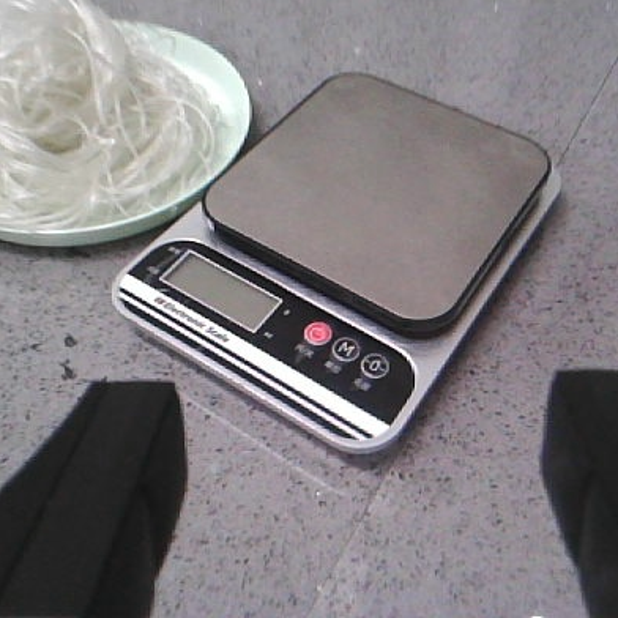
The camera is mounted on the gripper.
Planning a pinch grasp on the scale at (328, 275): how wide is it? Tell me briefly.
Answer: In reality, the scale at (328, 275) is 14.4cm wide.
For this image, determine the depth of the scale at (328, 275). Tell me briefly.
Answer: Relative to the camera, the scale at (328, 275) sits at a depth of 34.9cm.
